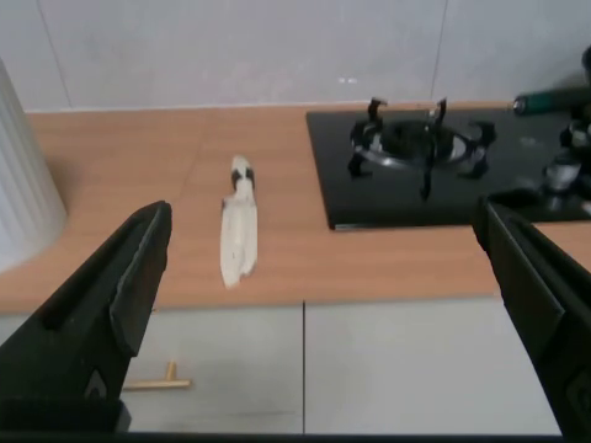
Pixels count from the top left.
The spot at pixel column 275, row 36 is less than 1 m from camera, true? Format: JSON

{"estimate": true}

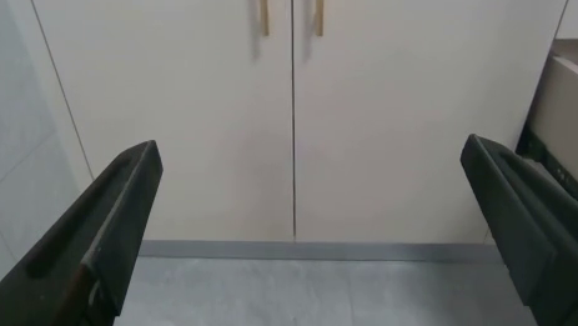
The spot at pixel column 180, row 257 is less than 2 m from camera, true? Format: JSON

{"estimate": true}

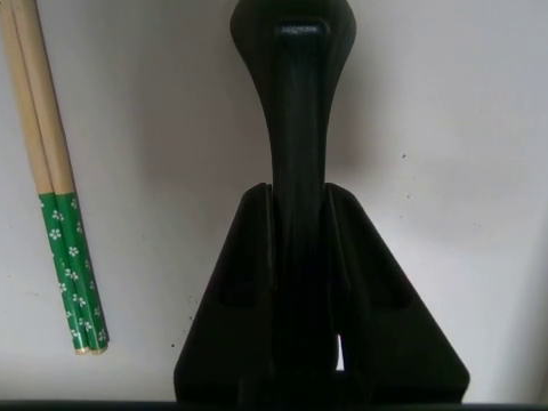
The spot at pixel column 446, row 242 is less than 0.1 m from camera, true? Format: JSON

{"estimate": false}

